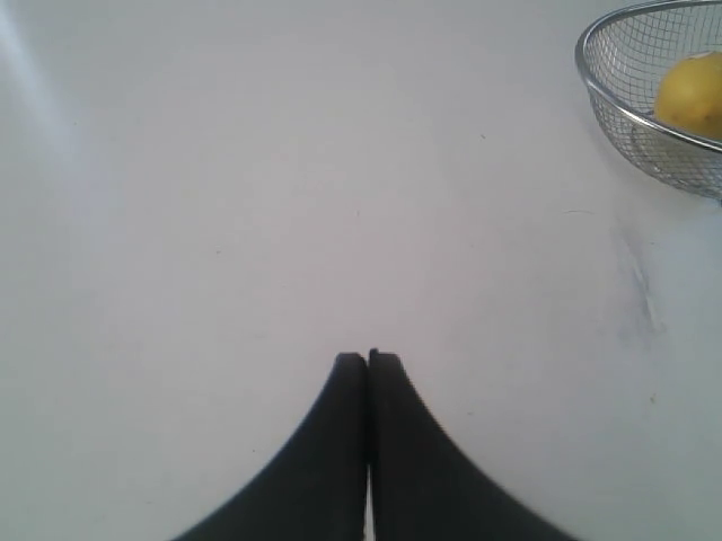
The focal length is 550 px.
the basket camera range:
32.0 cm
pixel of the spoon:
no spoon in this image
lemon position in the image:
695,97
